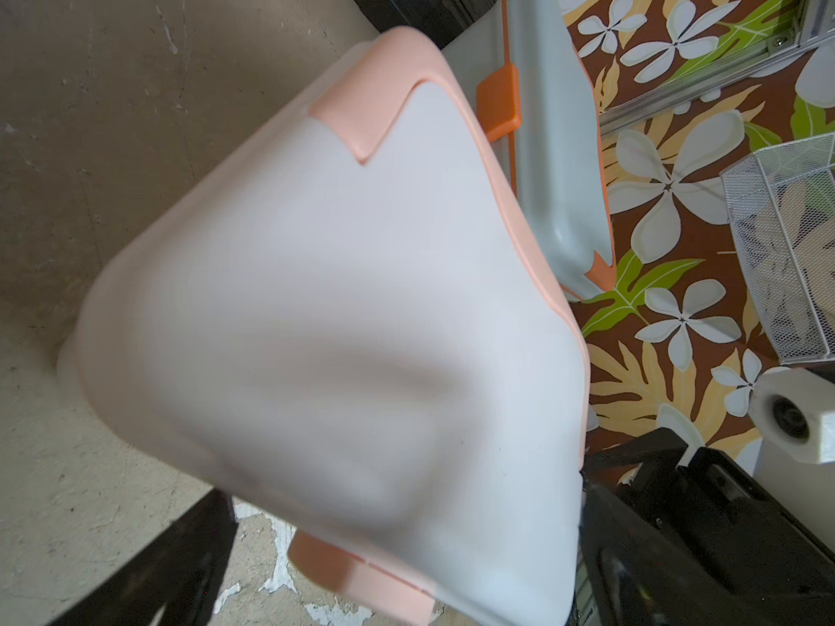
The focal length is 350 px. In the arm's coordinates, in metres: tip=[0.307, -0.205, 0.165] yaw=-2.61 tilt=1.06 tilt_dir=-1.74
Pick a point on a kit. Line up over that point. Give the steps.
Kit: pixel (343, 326)
Spot straight below the gripper: (199, 459)
Offset right in the picture: about -0.029 m (measured in the arm's xy plane; from this camera angle, the point appears right of the landing spot)
Offset up in the picture: about 0.042 m
Picture right, in the arm's axes = (cos(yaw), sin(yaw)) = (cos(-2.61), sin(-2.61)) = (-0.862, -0.507)
Picture up, in the arm's axes = (-sin(yaw), cos(yaw)) = (0.507, -0.862)
Move = offset right * picture right + offset up * picture up = -0.029 * (-0.862, -0.507) + 0.042 * (0.507, -0.862) = (0.046, -0.022) m
New position = tip + move = (0.307, -0.205) + (0.046, -0.022) = (0.353, -0.227) m
Distance to move = sqrt(0.046^2 + (-0.022)^2) = 0.051 m
Already lined up (within 0.02 m)? 0.051 >= 0.02, so no
